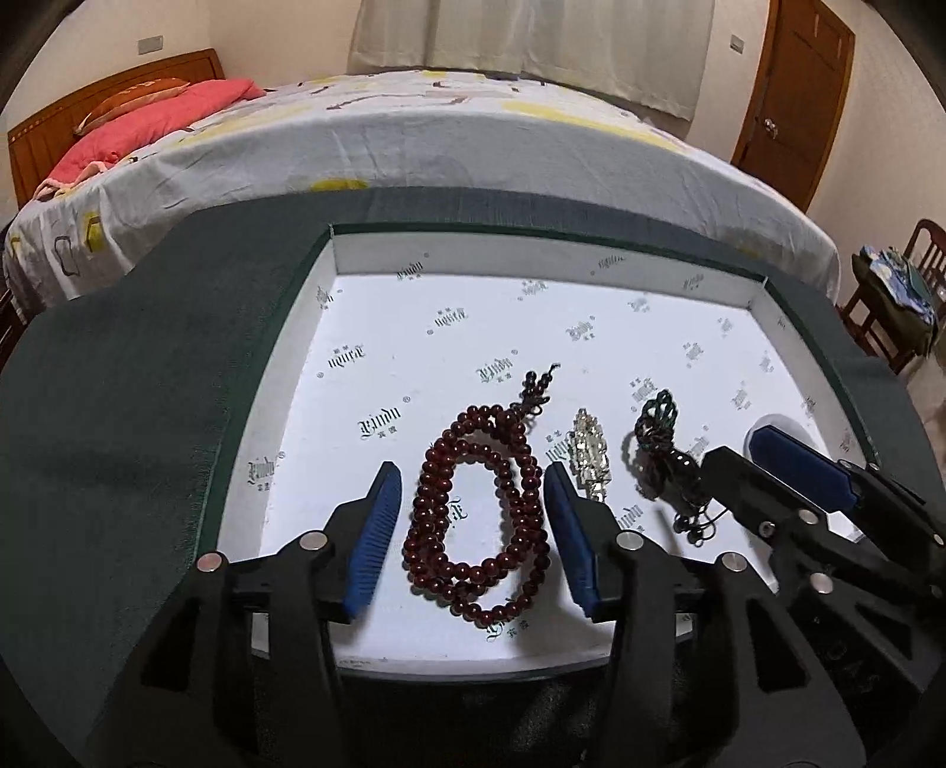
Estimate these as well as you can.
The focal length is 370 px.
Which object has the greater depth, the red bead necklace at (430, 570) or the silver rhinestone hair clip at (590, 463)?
The silver rhinestone hair clip.
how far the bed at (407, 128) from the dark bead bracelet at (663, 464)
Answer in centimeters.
~41.4 cm.
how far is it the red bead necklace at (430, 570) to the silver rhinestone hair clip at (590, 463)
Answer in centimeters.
~7.6 cm.
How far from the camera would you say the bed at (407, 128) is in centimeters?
~34.0 cm.
